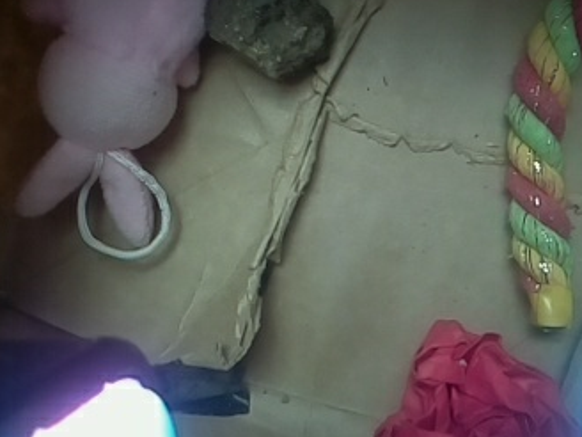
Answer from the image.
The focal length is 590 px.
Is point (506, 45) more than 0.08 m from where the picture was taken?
yes
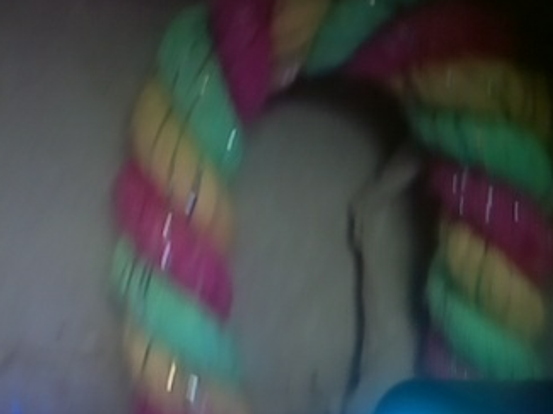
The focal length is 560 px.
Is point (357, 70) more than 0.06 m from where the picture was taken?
yes
